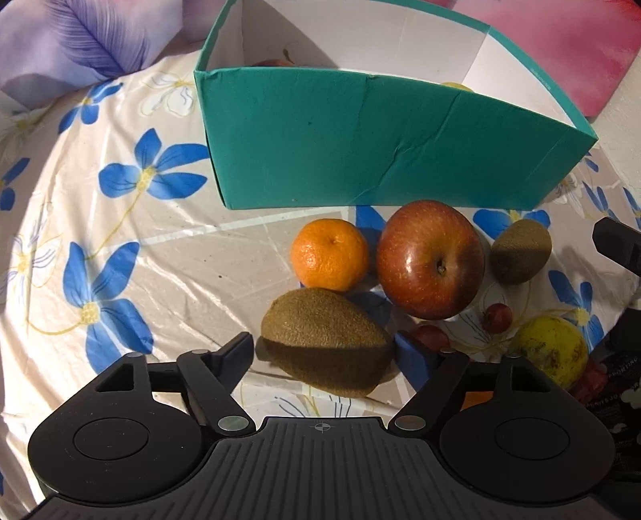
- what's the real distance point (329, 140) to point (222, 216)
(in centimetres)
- 9.3 cm
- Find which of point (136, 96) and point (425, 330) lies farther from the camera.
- Point (136, 96)
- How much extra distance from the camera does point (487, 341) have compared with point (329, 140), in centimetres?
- 3.4 cm
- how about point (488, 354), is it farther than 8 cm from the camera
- Yep
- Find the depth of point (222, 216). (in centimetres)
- 19.7 cm
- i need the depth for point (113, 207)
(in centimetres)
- 19.0 cm
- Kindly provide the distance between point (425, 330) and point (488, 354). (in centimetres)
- 6.2 cm
